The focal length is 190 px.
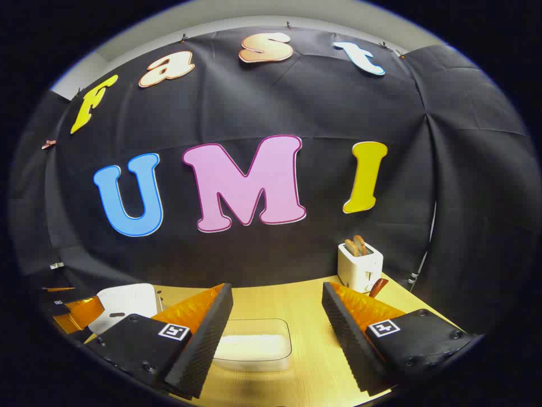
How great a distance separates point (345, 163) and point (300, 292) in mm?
573

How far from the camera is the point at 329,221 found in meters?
0.637

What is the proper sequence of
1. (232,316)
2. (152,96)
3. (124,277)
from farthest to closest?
(124,277) > (232,316) > (152,96)

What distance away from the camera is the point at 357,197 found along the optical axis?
624 mm

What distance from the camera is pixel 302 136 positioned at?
0.525 m

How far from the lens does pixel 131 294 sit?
13.63 inches

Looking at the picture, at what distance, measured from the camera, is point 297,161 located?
54.5cm

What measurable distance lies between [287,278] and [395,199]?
0.589 m

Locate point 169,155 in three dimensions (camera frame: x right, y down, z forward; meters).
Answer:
(-0.316, -0.172, 0.486)

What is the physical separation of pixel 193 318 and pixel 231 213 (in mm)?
488

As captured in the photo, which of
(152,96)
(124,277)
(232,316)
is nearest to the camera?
(152,96)

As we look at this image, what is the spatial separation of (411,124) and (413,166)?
0.215m

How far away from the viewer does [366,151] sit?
562 millimetres

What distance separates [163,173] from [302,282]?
0.716 meters

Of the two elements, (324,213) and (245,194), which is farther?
(324,213)

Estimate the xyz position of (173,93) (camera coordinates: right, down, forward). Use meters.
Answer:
(-0.313, -0.403, 0.419)

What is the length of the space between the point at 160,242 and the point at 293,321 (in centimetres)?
55.8

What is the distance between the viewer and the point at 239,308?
562 mm

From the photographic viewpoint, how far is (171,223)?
55.1cm

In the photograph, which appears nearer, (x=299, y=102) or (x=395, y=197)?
(x=299, y=102)

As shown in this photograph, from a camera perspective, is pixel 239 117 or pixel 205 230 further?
pixel 205 230

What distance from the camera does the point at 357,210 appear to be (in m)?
0.645

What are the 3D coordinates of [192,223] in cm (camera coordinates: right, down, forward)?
(-26.1, 7.4, 56.2)
